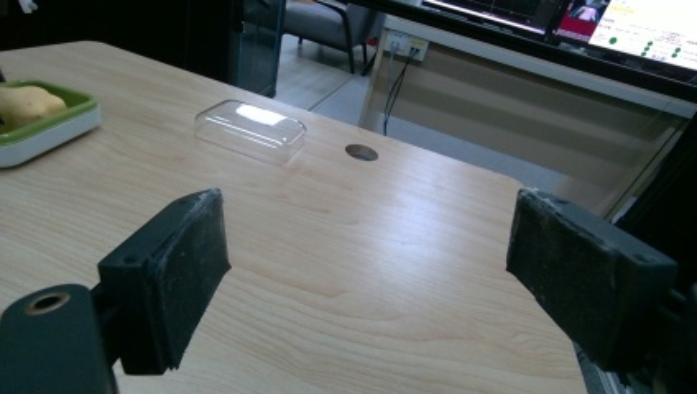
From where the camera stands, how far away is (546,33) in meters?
1.210

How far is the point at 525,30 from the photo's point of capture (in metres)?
1.216

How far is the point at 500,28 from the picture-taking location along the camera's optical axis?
1219 millimetres

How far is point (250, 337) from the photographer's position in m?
0.243

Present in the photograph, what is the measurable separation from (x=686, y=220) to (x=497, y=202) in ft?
3.198

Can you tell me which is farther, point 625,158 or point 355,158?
point 625,158

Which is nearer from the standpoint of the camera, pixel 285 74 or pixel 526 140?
pixel 526 140

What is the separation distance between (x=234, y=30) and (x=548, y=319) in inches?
52.69

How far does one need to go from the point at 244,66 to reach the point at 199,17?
280mm

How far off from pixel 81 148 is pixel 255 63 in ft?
4.370

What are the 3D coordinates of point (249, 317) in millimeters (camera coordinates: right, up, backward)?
(-71, -87, -255)

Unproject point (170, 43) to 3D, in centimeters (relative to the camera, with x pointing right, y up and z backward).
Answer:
(-61.9, 53.4, -123.7)

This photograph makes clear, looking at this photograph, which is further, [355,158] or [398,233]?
[355,158]

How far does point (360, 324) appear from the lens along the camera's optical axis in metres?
0.270

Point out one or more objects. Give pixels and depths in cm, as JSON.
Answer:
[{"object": "dish", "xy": [50, 130], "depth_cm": 34.9}, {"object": "soap", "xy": [28, 102], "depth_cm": 36.3}, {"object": "lid", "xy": [250, 127], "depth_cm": 46.2}]

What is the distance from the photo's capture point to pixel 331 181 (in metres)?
0.433

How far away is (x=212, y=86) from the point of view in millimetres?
614

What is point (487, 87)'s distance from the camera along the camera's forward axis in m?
1.298
